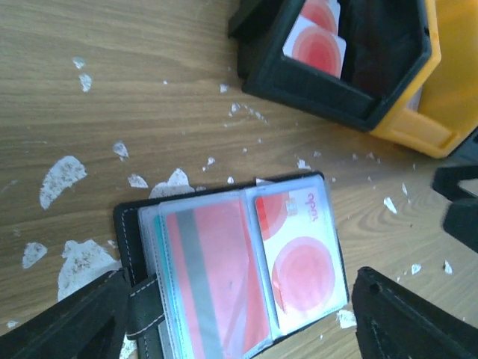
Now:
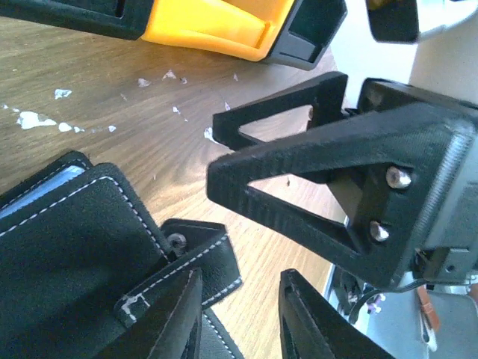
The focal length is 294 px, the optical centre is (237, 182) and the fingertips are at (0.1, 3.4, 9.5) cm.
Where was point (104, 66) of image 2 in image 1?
[337, 143]
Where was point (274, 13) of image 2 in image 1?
[462, 127]
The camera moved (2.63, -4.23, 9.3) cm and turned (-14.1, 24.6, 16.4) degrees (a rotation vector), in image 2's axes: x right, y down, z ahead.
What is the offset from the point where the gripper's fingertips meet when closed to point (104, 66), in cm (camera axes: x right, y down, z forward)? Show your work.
Match in image 1: (337, 143)
Lens distortion: small
Without the rotation = (337, 143) rotated by (14.1, -24.6, -16.4) degrees = (184, 59)
Parallax in x = 184 - 104 = 80 px
Pixels from centre = 184 - 237 = -53 px
Depth = (focal length × move right - pixels from centre × move ahead) / parallax = (294 × 2.63 - (-53) × 9.3) / 80 = (773.22 - (-492.9)) / 80 = 1266.12 / 80 = 15.8 cm
Right of the camera = (x - centre x) × depth / focal length = (104 - 237) × 15.8 / 294 = -7.1 cm
Down from the camera = (y - centre y) × depth / focal length = (66 - 182) × 15.8 / 294 = -6.2 cm
Offset = (right, down, depth) - fingertips = (-7.1, -6.2, 15.8) - (0.1, 3.4, 9.5) = (-7.2, -9.6, 6.3) cm
Between the fingers? no
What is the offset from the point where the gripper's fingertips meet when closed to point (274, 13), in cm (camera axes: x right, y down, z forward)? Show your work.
Match in image 1: (462, 127)
Lens distortion: small, but the parallax is too slight for a reliable depth
Depth by eye ≈ 21.3 cm
Right of the camera ≈ 2.7 cm
Down from the camera ≈ -12.4 cm
Offset = (right, down, depth) - fingertips = (2.7, -12.4, 21.3) - (0.1, 3.4, 9.5) = (2.6, -15.8, 11.8) cm
Between the fingers? no
